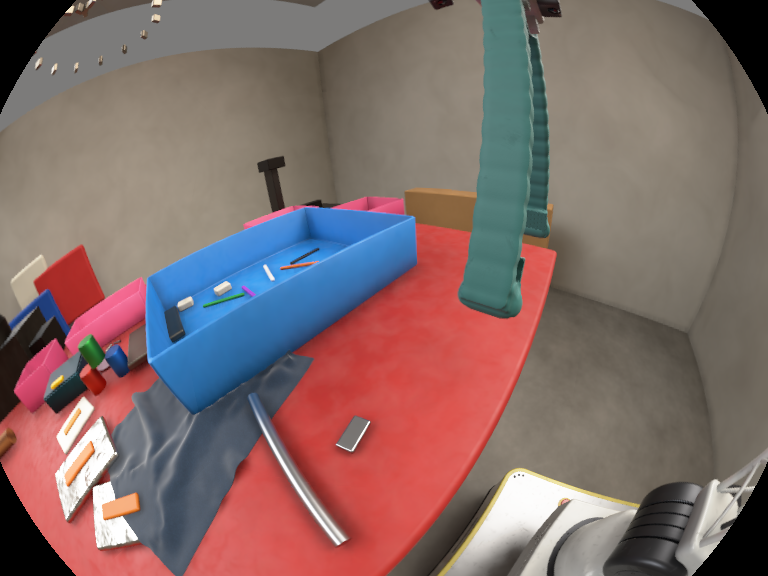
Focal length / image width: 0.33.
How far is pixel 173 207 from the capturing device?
1.63 metres

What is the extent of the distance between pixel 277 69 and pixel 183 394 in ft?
10.10

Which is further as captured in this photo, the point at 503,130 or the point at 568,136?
the point at 568,136

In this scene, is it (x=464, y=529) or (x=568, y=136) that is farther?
(x=568, y=136)

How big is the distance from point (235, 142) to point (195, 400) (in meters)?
2.53

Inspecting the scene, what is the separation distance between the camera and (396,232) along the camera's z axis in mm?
547

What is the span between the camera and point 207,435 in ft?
0.85

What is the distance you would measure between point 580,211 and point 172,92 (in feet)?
11.53

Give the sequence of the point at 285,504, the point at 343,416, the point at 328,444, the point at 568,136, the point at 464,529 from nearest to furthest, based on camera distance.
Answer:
the point at 285,504
the point at 328,444
the point at 343,416
the point at 464,529
the point at 568,136

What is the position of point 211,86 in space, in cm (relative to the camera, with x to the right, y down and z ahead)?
(-161.0, -188.1, 143.9)

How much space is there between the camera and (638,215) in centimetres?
109.8

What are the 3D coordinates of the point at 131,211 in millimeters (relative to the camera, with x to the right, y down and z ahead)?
(-2131, -646, 1311)

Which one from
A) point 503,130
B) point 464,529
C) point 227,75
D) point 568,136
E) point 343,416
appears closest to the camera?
point 503,130

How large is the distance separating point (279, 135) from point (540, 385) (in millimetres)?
3089

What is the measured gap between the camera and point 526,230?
0.31m

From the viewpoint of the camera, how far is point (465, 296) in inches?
6.56

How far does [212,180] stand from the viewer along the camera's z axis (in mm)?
1846

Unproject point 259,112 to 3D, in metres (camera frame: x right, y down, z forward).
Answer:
(-1.266, -1.784, 1.933)

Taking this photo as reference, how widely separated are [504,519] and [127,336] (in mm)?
1210

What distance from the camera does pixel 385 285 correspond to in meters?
0.57

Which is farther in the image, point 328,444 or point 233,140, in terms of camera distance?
point 233,140

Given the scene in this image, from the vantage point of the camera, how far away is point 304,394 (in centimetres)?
33.6

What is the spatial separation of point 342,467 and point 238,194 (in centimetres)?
258.1
